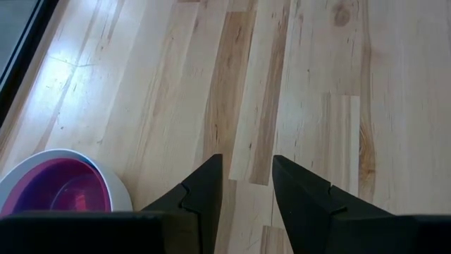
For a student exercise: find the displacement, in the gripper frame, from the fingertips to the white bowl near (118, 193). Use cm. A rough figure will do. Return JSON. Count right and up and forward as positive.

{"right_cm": -12, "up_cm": -8, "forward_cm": 10}

